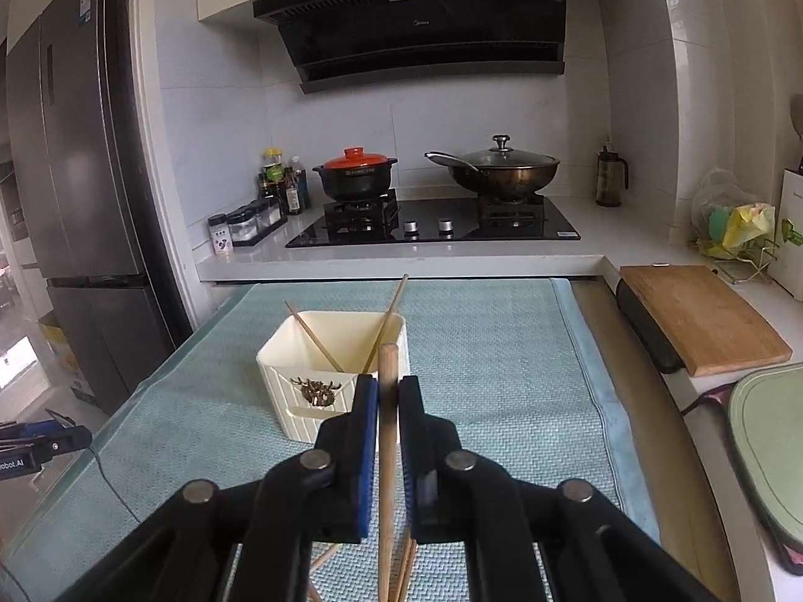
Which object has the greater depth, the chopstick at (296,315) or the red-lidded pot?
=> the red-lidded pot
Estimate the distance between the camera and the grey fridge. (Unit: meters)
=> roughly 0.882 m
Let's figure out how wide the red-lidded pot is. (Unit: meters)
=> roughly 0.208 m
